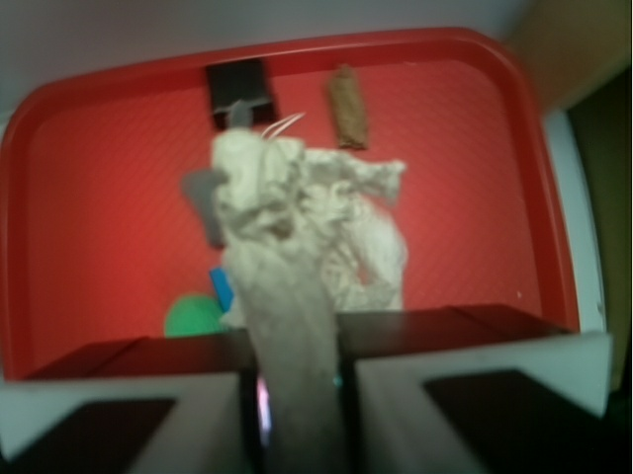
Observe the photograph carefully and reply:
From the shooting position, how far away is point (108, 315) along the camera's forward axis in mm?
228

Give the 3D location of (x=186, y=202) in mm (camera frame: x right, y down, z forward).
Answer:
(-83, -28, 236)

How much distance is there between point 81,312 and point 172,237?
0.088m

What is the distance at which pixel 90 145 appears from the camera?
239mm

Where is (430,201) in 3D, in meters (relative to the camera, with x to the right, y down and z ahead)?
(0.093, -0.028, 0.232)

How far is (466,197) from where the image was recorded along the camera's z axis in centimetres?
23.3

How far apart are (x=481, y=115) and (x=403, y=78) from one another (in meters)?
0.065

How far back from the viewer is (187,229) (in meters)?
0.234

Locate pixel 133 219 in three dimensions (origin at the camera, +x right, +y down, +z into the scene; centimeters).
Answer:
(-12.2, -1.6, 23.4)

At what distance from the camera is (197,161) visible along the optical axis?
238mm

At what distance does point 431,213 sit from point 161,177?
19.7 centimetres

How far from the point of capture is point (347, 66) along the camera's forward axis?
240 mm

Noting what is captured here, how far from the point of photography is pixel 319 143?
0.235 m

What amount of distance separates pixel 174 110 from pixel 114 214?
0.090 m

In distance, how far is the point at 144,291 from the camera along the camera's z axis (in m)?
0.230

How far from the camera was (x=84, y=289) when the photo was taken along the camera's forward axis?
23.1 cm

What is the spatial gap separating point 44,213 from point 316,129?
21.4 centimetres

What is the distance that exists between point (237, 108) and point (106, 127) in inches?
4.13
